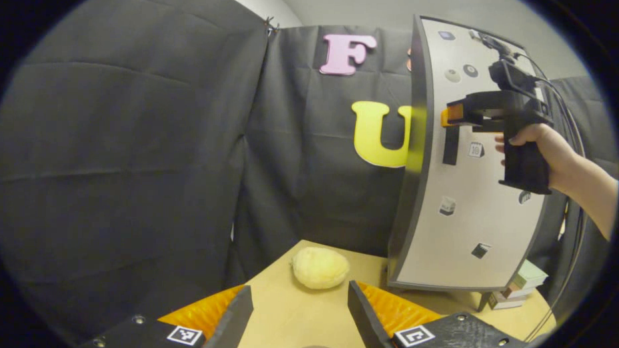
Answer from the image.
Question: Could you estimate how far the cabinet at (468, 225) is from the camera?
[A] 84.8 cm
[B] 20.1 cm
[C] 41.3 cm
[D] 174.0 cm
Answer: C

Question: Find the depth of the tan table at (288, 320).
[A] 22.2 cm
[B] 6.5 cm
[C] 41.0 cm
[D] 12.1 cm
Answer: C

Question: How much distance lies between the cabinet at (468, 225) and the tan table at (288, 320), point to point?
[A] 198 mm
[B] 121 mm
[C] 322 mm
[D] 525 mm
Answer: D

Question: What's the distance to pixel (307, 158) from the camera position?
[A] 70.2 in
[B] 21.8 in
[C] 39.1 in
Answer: C

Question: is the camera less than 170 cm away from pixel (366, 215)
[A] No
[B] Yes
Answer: B

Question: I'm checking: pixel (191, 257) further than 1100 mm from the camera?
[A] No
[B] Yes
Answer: A

